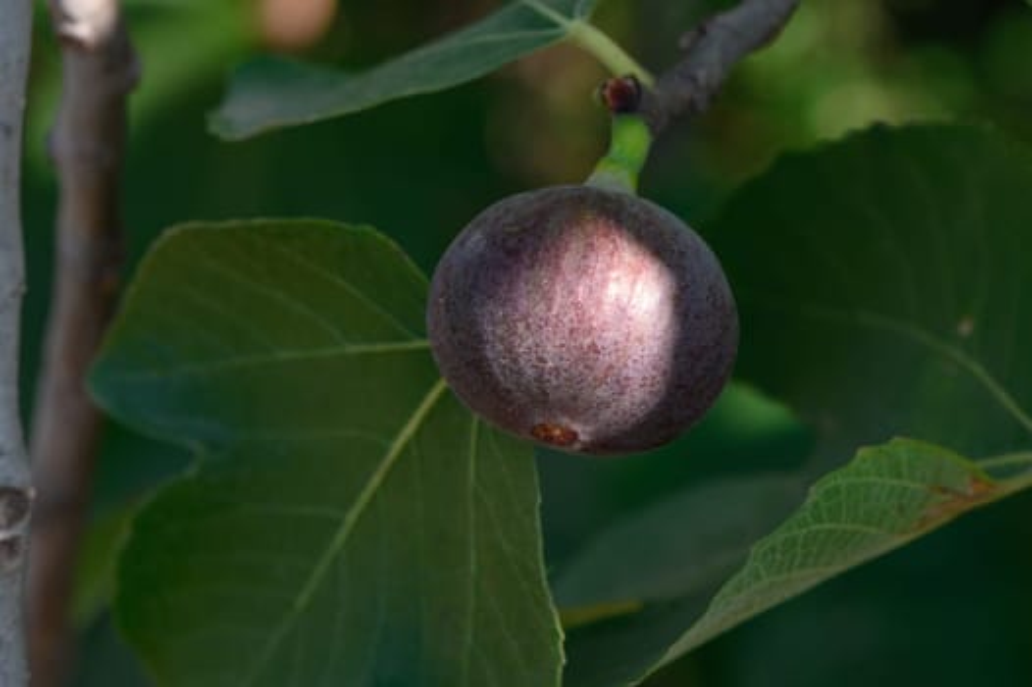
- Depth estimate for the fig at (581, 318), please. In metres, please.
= 0.371
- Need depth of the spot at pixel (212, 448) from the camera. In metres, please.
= 0.478
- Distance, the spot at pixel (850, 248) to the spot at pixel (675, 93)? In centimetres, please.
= 8.8
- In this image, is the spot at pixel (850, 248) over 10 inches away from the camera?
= Yes
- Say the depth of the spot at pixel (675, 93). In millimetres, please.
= 423
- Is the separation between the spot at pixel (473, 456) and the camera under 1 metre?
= Yes
